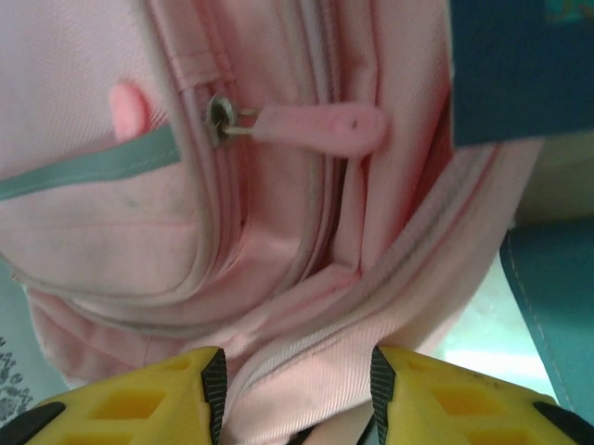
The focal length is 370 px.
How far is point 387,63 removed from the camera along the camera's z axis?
7.9 cm

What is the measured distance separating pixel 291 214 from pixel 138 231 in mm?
56

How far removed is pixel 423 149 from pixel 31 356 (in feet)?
2.171

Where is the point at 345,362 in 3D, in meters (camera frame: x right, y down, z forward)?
(0.013, 0.037, 0.099)

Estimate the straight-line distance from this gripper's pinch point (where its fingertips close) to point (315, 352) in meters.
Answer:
0.008

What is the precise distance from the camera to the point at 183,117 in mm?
92

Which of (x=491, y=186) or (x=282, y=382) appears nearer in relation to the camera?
(x=491, y=186)

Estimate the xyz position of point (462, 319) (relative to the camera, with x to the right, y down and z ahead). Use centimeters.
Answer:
(5.9, 3.3, 12.8)

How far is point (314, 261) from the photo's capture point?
0.365ft

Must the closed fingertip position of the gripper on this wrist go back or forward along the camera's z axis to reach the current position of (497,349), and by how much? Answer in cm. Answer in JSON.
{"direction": "forward", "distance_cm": 3.0}

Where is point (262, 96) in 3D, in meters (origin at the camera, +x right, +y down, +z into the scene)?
(-0.009, -0.034, 0.096)

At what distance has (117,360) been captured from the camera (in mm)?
187

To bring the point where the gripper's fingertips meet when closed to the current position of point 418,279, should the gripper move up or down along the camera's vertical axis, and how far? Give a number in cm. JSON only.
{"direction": "up", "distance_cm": 2.3}

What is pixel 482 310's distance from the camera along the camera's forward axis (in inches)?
4.83

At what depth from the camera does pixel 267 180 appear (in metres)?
0.108

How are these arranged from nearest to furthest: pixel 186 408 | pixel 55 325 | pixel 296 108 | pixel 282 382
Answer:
1. pixel 186 408
2. pixel 296 108
3. pixel 282 382
4. pixel 55 325

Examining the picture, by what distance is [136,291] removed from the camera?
0.139 metres

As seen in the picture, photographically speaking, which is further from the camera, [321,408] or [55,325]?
[55,325]

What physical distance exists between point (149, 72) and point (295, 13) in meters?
0.039

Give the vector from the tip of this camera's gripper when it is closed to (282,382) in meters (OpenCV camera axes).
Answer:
(-0.005, 0.011, 0.015)

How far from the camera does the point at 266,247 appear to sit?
0.120 metres

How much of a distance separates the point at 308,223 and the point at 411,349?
0.145 ft

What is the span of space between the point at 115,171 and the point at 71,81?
3.0 centimetres

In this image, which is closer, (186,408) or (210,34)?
(186,408)

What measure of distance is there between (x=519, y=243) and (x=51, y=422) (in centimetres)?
11.0

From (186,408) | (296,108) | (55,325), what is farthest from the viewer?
(55,325)

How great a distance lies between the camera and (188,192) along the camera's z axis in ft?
0.338
